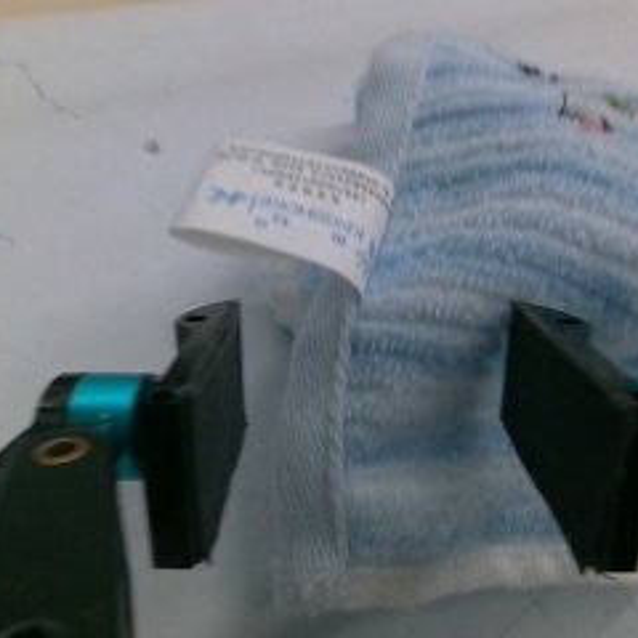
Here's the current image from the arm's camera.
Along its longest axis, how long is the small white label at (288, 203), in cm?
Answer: approximately 3.4 cm
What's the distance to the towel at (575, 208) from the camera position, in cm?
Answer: approximately 10.2 cm
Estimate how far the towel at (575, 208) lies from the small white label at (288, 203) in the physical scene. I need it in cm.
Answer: approximately 5.1 cm
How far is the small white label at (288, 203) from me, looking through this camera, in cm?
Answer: approximately 10.3 cm
